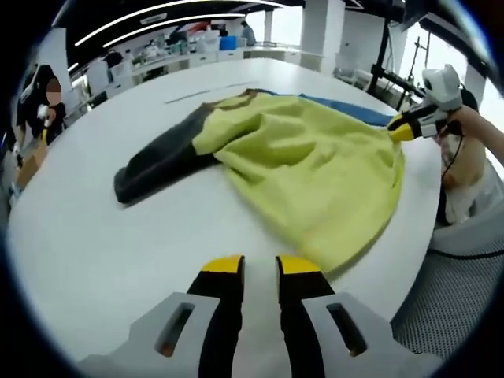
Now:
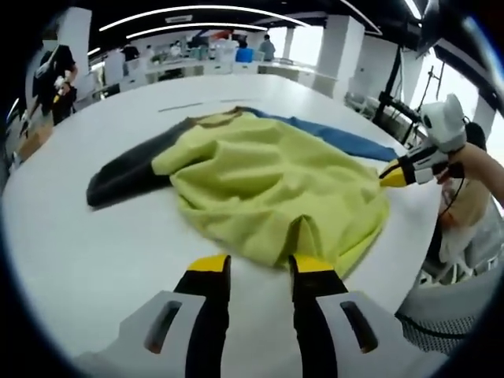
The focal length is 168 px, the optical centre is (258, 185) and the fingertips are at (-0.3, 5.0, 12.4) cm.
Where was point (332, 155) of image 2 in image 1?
[349, 123]
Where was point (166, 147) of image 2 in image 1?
[195, 131]
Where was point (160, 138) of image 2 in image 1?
[184, 124]
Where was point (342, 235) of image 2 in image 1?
[372, 191]
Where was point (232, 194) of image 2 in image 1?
[280, 163]
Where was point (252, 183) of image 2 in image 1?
[295, 151]
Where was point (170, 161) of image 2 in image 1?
[213, 139]
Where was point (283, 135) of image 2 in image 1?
[303, 108]
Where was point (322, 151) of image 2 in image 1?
[340, 120]
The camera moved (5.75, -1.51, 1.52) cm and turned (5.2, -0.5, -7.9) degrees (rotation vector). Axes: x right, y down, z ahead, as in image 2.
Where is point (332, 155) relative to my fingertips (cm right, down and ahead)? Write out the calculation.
In image 1: (349, 123)
Lens distortion: too large to triangulate
Depth by eye ≈ 23.5 cm
Right of the camera ≈ 11.3 cm
Down from the camera ≈ -4.5 cm
Offset = (right, down, depth) - fingertips = (11.3, -4.5, 23.5) - (-0.3, 5.0, 12.4) = (11.6, -9.5, 11.1) cm
Would closing now pinch that exact spot? no
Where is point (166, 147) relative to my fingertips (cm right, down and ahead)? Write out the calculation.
In image 1: (195, 131)
Lens distortion: too large to triangulate
Depth by eye ≈ 22.9 cm
Right of the camera ≈ -14.4 cm
Down from the camera ≈ -5.8 cm
Offset = (right, down, depth) - fingertips = (-14.4, -5.8, 22.9) - (-0.3, 5.0, 12.4) = (-14.1, -10.8, 10.5) cm
Would closing now pinch that exact spot? no
